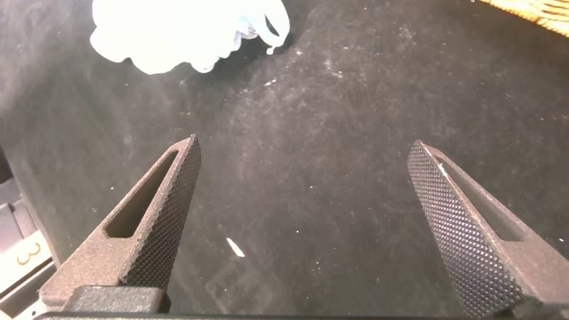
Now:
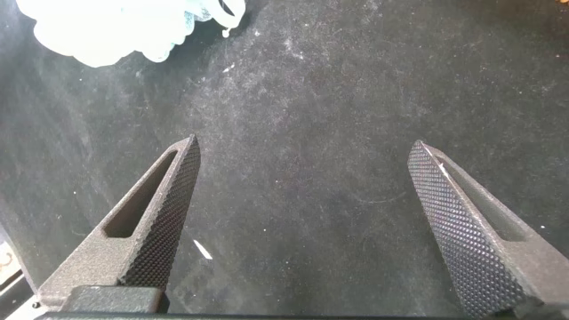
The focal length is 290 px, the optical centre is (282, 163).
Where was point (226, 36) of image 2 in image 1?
[270, 53]
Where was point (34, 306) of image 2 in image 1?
hidden
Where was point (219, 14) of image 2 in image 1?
[265, 34]
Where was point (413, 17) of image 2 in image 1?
[445, 47]
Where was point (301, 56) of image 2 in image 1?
[340, 75]
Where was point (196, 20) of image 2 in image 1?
[243, 38]
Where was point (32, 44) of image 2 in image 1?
[83, 49]
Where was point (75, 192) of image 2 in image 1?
[112, 188]
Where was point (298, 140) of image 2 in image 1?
[333, 150]
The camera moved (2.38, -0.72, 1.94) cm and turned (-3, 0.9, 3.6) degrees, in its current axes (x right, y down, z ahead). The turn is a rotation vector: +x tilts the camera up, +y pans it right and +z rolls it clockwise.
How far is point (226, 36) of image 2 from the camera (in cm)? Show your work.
Same point in image 1: (270, 53)
Lens distortion: small
With the camera's turn undone = (270, 53) rotated by (3, -0.9, -3.6) degrees = (258, 36)
Parallax in x = 258 - 226 = 32 px
Pixels from centre = 258 - 282 = -24 px
Depth = (focal length * move right - pixels from centre * move ahead) / parallax = (290 * 2.38 - (-24) * 1.94) / 32 = (690.2 - (-46.56)) / 32 = 736.76 / 32 = 23.0 cm
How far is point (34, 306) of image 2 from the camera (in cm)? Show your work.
Same point in image 1: hidden, so can't triangulate
Estimated depth ~ 35.1 cm
